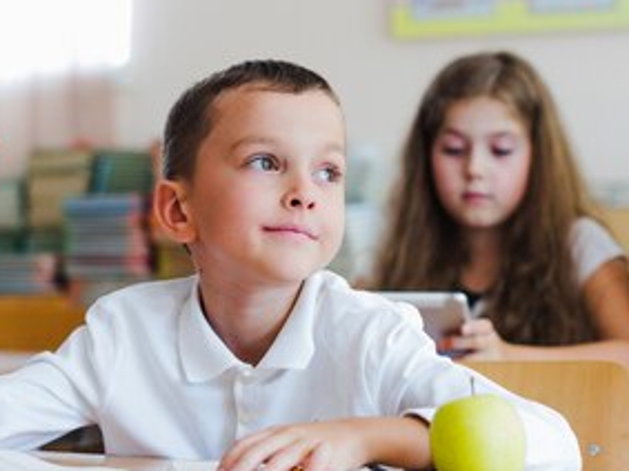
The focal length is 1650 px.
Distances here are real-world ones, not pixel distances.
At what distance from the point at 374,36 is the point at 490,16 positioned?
32 centimetres

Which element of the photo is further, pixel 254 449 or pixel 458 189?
pixel 458 189

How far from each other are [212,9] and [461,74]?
5.14 ft

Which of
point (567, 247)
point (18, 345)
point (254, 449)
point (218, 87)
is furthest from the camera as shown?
point (18, 345)

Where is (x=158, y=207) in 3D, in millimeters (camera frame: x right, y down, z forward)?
(-164, -29, 1733)

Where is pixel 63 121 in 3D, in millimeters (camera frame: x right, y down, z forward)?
(-709, -323, 4636)

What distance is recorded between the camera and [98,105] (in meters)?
4.62

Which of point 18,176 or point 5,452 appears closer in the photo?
point 5,452

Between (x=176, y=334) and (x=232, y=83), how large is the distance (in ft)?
0.87

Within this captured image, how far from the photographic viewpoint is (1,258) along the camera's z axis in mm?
4401

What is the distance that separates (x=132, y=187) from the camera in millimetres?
4291

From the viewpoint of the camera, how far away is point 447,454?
1.28 meters

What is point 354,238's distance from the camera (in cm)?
399

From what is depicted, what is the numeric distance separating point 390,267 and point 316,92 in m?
1.42

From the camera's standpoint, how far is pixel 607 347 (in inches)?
106

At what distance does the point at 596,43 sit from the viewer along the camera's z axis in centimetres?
406

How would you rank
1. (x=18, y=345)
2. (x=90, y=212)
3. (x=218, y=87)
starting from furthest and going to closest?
(x=90, y=212) → (x=18, y=345) → (x=218, y=87)

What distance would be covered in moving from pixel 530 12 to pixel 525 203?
1189 mm

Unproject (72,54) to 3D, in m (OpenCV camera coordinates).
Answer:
(-0.69, -0.52, 4.68)

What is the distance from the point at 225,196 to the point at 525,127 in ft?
4.99

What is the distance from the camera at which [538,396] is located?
178 centimetres

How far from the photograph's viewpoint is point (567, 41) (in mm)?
4083
